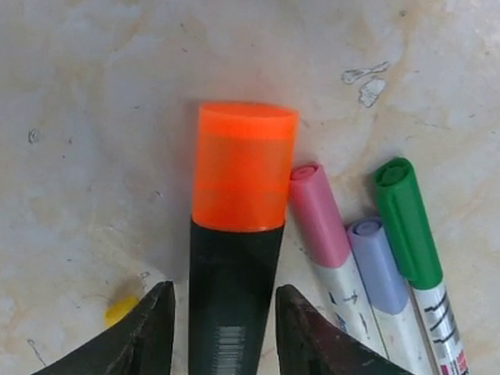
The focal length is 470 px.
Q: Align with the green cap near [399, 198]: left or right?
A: right
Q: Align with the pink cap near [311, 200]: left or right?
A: right
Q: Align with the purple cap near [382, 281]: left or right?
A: right
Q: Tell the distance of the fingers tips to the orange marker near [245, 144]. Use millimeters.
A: 53 millimetres
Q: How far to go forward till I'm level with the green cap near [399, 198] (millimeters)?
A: 11 millimetres
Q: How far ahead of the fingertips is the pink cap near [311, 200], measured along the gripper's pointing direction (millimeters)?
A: 12 millimetres
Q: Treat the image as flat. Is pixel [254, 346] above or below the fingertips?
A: below
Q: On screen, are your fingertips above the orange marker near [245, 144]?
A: no
